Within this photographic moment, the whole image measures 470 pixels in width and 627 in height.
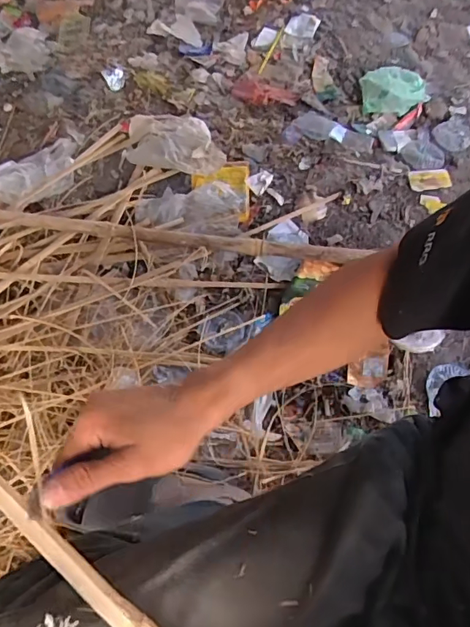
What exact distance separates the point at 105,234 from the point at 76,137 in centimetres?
33.0

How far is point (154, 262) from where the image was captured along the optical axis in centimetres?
100.9

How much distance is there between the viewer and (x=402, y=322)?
1.360 ft

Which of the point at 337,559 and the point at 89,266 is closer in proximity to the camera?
the point at 337,559

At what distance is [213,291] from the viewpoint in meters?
0.967

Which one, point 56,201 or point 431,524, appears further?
point 56,201

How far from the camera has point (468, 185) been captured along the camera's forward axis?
1035 mm

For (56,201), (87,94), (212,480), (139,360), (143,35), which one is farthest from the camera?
(143,35)

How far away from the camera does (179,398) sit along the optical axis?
38.4 centimetres

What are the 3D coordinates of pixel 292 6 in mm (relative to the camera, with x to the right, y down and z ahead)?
(167, -887, 1387)

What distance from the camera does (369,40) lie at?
51.48 inches

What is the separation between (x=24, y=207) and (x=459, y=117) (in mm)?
1029

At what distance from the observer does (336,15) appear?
1382 millimetres

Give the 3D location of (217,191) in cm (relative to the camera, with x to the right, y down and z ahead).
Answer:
(-3.8, -26.5, 104.8)

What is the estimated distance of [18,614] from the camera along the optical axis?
0.323 m

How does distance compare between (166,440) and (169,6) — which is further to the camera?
(169,6)

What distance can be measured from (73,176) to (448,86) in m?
0.979

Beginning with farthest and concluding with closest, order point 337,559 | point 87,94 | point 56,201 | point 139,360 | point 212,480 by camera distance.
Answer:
point 87,94 → point 56,201 → point 139,360 → point 212,480 → point 337,559

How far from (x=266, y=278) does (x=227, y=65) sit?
652 mm

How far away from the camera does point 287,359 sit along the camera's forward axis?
0.420m

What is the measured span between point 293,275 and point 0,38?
1.023m

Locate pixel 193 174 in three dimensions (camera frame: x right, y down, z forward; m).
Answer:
(-0.091, -0.305, 1.068)

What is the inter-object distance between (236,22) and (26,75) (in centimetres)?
59.1
